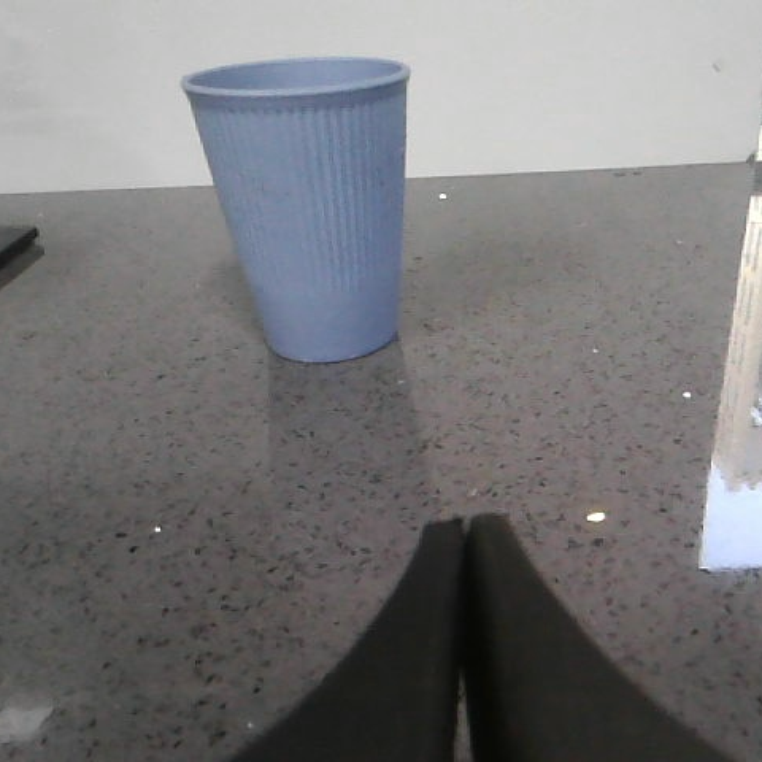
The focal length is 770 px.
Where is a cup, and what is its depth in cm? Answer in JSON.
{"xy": [305, 208], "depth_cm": 27.7}
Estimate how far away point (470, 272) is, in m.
0.403
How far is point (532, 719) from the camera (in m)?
0.062
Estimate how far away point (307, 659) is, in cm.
18.6
